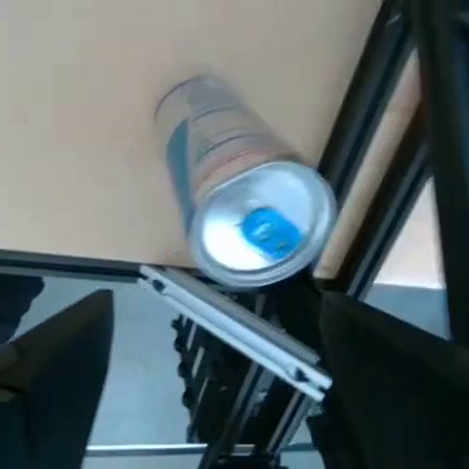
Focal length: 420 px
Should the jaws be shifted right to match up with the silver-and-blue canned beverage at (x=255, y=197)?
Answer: yes
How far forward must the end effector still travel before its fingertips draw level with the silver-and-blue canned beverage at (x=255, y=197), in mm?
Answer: roughly 47 millimeters
